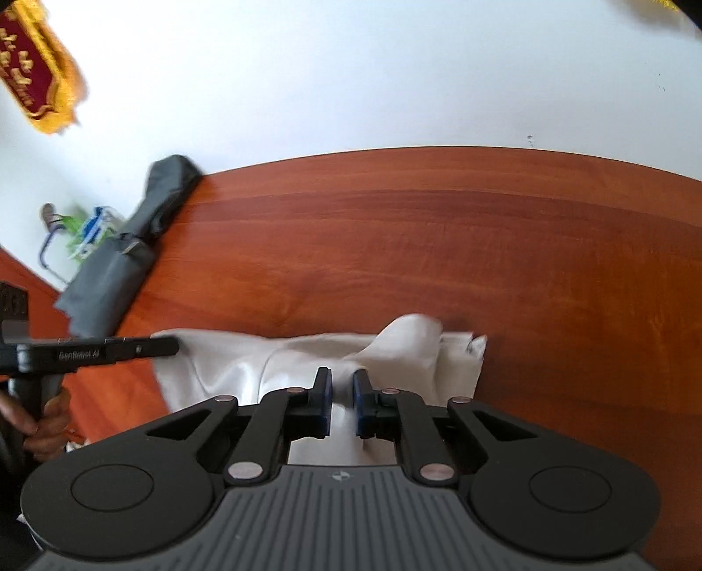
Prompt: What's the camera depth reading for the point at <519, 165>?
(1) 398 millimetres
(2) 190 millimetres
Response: (1) 398 millimetres

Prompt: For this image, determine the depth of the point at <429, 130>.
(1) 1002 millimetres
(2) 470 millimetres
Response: (2) 470 millimetres

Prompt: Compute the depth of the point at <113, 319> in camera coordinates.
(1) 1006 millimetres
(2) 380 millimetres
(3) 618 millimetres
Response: (3) 618 millimetres

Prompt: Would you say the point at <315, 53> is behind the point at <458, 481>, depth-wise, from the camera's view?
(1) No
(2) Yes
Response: (2) Yes

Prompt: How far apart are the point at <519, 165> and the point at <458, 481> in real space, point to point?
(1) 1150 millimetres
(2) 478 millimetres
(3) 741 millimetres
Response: (2) 478 millimetres

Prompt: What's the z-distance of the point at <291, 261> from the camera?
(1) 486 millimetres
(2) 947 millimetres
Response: (1) 486 millimetres

